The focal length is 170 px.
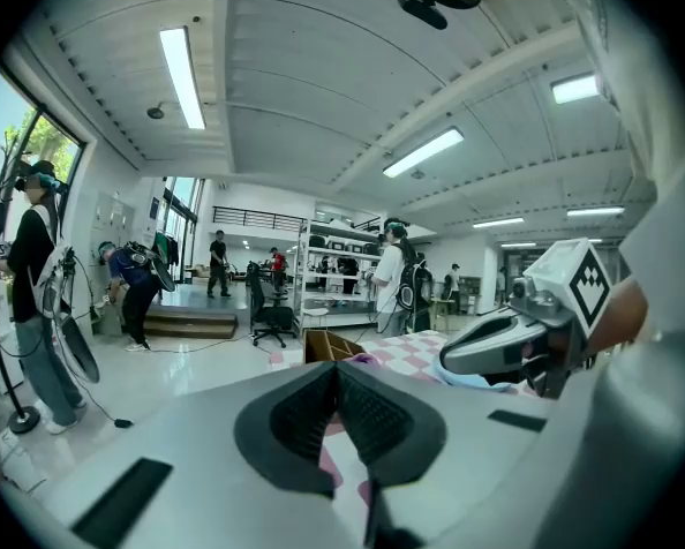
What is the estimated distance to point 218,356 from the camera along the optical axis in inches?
65.41

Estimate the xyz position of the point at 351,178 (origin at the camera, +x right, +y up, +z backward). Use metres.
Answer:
(0.159, 1.655, -2.773)

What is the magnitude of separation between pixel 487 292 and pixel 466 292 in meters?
0.78

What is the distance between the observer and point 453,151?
1967 mm

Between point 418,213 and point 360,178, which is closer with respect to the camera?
point 360,178

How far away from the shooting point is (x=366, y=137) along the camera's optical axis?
6.534 feet

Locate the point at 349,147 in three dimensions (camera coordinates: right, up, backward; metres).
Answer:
(0.125, 1.855, -2.209)

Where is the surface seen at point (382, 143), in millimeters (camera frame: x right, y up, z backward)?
(533, 1705, -1942)

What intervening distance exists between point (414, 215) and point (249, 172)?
4073 mm

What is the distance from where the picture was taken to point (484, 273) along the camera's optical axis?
4698 mm

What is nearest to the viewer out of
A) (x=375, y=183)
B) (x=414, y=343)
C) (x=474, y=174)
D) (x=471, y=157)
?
(x=414, y=343)

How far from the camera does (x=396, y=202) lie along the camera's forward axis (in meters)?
4.00

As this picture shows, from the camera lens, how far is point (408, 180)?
2.96 m

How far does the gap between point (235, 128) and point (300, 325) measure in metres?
3.05

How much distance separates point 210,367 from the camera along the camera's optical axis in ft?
4.71

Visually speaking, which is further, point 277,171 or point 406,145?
point 277,171

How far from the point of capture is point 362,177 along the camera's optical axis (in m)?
3.02

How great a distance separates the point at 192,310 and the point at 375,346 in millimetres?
3221

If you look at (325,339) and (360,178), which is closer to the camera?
(325,339)

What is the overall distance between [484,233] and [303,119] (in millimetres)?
5882

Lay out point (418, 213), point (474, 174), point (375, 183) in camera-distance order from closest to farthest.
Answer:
point (474, 174), point (375, 183), point (418, 213)

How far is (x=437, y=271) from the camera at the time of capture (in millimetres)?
5459

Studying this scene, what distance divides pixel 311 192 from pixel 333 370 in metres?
3.58
